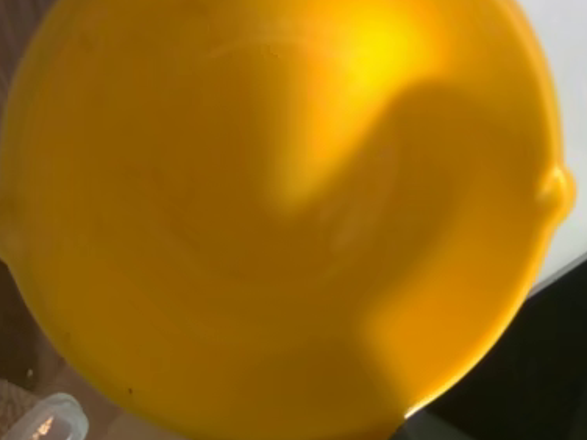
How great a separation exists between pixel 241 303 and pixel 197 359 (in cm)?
1.1

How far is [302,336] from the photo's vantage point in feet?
0.27

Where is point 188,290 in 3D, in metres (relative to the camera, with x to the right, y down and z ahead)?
(-0.017, 0.011, 0.082)

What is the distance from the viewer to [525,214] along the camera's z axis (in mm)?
81

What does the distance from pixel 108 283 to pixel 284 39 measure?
0.151 feet

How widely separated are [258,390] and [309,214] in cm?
2.9

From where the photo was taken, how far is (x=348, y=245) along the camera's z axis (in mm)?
84

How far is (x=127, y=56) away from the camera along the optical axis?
0.08m

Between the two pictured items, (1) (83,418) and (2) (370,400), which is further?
(1) (83,418)

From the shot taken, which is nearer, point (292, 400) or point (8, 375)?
point (292, 400)

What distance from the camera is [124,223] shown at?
0.264ft

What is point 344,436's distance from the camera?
74 millimetres

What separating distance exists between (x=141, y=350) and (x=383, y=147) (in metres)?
0.05

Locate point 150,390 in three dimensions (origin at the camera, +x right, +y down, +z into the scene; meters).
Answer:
(-0.021, 0.025, 0.075)

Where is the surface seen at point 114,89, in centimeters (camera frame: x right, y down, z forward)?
(-2.7, -2.0, 7.9)

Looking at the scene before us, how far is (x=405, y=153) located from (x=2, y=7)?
24.3 cm

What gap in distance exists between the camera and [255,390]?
7.7cm

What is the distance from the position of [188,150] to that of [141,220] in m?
0.01

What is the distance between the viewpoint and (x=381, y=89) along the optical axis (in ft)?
0.27

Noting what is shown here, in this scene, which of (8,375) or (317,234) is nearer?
(317,234)

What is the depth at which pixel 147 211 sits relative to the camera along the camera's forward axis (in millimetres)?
81
